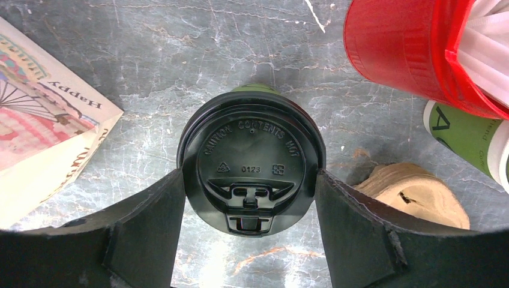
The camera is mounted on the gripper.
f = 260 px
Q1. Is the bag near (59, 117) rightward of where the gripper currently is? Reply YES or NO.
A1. NO

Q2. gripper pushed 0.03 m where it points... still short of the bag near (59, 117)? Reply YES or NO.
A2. YES

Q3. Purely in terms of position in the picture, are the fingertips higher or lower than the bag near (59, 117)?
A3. lower

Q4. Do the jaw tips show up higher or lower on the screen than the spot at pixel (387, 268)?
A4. higher

